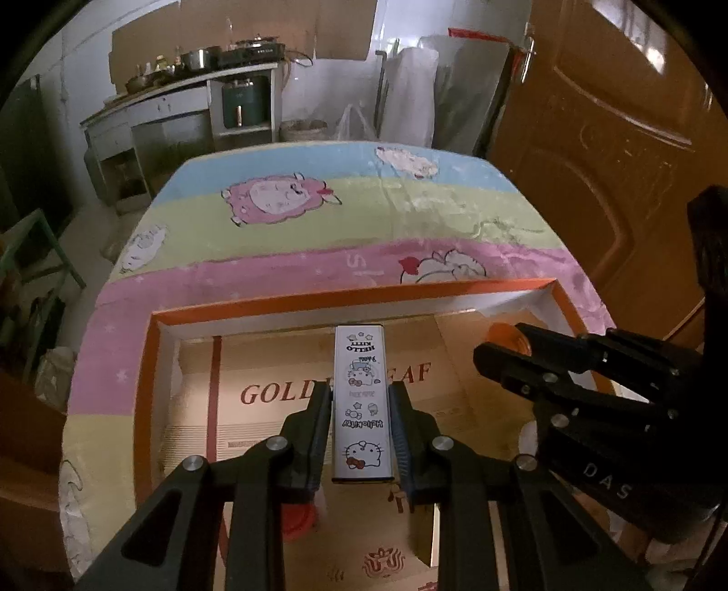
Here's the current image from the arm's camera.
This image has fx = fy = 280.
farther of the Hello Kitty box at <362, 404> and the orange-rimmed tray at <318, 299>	orange-rimmed tray
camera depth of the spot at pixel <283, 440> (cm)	8
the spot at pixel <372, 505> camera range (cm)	12
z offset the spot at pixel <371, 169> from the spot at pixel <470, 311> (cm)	12
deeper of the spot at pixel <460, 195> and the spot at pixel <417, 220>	spot at pixel <460, 195>
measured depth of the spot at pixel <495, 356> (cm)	13
